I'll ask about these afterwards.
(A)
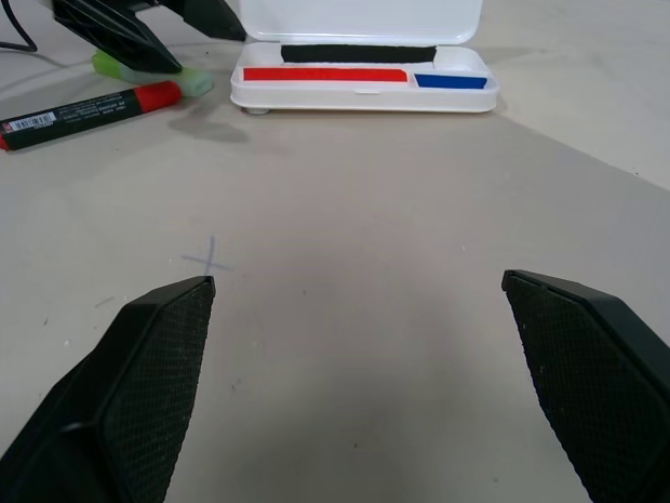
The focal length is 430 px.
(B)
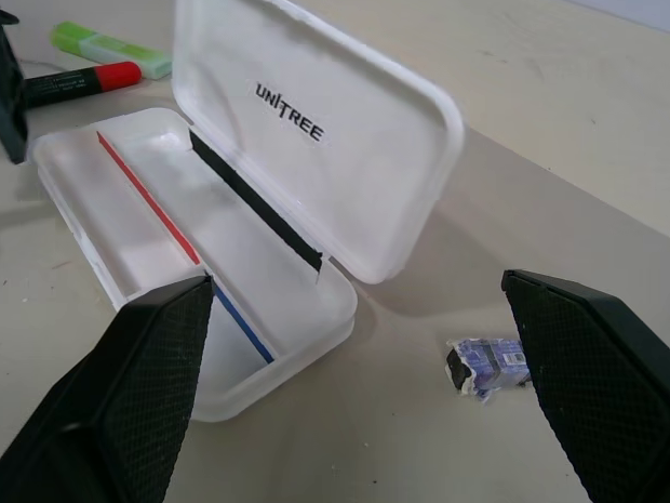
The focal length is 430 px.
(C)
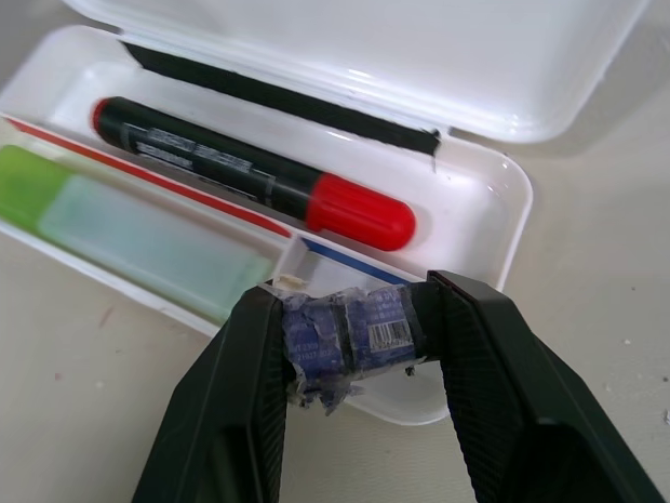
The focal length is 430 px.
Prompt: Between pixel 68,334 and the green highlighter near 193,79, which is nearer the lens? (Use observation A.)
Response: Pixel 68,334 is the nearer one.

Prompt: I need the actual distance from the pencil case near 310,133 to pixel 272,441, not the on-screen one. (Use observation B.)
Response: Estimated: 5.4 in.

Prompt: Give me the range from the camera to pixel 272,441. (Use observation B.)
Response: 6.4 in, roughly.

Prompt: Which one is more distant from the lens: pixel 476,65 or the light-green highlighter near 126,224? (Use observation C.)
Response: The light-green highlighter near 126,224 is deeper.

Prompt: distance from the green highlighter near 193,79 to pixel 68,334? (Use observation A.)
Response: Just about 9.1 in.

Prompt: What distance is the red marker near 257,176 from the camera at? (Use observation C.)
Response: 5.8 in.

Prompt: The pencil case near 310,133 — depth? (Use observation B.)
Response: That's 8.0 in.

